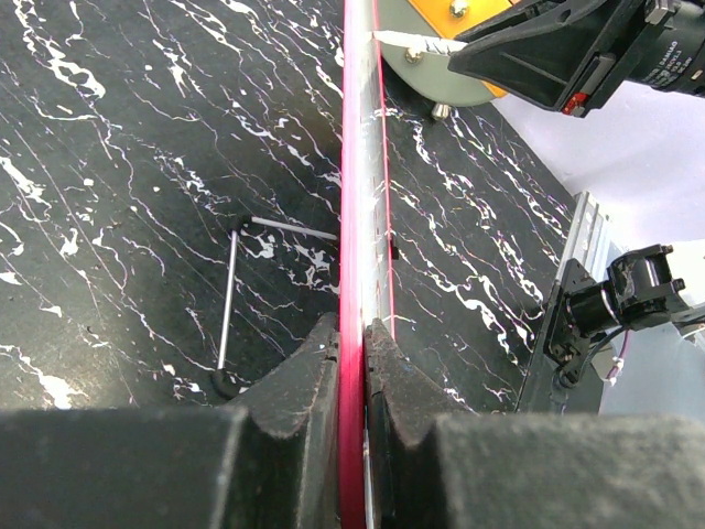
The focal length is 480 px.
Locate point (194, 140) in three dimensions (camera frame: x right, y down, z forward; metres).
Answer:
(-0.141, -0.110, 0.425)

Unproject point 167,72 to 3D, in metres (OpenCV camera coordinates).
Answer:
(-0.169, -0.177, 0.438)

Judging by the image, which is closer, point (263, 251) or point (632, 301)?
point (263, 251)

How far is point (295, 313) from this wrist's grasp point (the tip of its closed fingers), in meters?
0.271

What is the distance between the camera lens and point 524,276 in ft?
2.084

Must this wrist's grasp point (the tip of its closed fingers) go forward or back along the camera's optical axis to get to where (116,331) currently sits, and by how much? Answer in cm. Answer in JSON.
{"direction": "forward", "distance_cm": 17.9}

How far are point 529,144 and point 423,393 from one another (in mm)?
808

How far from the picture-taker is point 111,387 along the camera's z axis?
31.3cm

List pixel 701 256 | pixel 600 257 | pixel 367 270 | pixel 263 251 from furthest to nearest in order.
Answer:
pixel 600 257 > pixel 701 256 > pixel 263 251 > pixel 367 270

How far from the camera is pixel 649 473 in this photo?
31mm

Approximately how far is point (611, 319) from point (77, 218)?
60.0 centimetres

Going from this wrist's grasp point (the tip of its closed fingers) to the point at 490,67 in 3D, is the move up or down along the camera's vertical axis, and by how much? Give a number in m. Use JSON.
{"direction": "up", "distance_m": 0.151}

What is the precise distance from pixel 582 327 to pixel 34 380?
611mm

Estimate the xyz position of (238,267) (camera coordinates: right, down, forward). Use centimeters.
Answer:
(-9.5, 0.2, 40.0)

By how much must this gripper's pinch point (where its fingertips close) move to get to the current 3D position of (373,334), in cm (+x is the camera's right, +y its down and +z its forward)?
(0.6, -0.1, -2.6)

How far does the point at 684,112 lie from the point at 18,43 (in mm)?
816

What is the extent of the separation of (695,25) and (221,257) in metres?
0.353

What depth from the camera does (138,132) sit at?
1.303 ft

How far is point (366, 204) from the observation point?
0.150 m

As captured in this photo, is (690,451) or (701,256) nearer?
(690,451)

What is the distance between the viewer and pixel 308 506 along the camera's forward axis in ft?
0.208

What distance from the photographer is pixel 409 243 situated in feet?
1.739

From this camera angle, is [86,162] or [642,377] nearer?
[86,162]

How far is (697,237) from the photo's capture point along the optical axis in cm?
80.5

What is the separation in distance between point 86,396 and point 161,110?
247mm

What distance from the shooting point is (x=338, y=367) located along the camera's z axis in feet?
0.364

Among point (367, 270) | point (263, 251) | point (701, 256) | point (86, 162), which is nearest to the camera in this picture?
point (367, 270)
